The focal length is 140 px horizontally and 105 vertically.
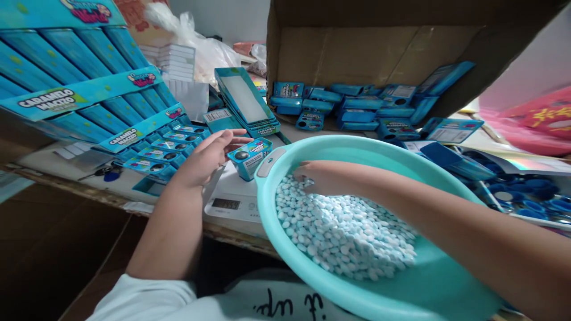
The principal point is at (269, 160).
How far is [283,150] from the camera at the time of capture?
0.833 ft

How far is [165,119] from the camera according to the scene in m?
0.340

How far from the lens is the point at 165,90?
0.318m

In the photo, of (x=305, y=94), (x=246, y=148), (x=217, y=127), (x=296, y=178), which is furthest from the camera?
(x=305, y=94)

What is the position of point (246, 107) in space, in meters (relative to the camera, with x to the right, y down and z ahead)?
(-0.071, -0.215, 0.424)

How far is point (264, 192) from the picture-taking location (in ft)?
0.676

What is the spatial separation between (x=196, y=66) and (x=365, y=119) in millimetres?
636

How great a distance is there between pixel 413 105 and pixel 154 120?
0.690m

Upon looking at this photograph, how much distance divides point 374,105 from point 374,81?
16.8 cm

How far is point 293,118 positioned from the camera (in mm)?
480

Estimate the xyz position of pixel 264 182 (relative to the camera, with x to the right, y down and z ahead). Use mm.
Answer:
(-8, 45, 212)

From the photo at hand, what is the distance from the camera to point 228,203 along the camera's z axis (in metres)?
0.281

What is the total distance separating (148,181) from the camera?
1.013 ft

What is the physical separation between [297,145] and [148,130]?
334 millimetres

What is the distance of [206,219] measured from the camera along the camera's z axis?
0.283m

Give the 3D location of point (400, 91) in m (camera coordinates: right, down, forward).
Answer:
(0.376, -0.264, 0.401)

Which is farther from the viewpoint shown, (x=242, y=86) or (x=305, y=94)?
(x=305, y=94)

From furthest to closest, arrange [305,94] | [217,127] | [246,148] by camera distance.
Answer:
[305,94], [217,127], [246,148]

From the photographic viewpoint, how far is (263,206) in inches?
7.44

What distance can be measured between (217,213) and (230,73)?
0.483m

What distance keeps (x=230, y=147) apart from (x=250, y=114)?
0.214 metres

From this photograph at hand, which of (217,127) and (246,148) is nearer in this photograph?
(246,148)

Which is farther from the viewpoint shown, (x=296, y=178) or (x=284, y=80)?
(x=284, y=80)
